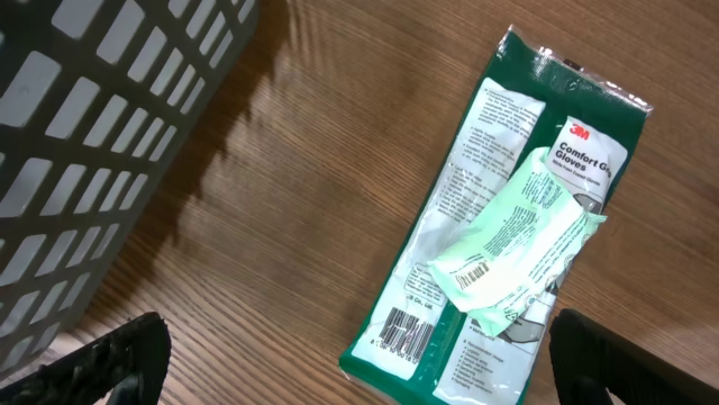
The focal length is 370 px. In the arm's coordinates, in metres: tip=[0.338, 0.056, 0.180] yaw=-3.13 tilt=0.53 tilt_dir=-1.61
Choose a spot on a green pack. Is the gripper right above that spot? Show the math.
Green pack: at (422, 356)
Where the gripper would land: (351, 264)
Offset right in the picture ≈ 0.054 m
Offset up in the picture ≈ -0.066 m
Picture right, in the arm's axes = (cos(yaw), sin(yaw)) = (cos(-3.13), sin(-3.13)) = (-1.000, -0.012)
Picture up, in the arm's axes = (-sin(yaw), cos(yaw)) = (0.012, -1.000)
Move = offset right × picture right + offset up × picture up = 0.054 × (-1.000, -0.012) + (-0.066) × (0.012, -1.000) = (-0.055, 0.065) m
Target = tip + move = (0.338, 0.056) + (-0.055, 0.065) = (0.283, 0.121) m
Length of the move = √((-0.055)² + 0.065²) = 0.085 m
Lined up (within 0.02 m)? 0.085 ≥ 0.02, so no
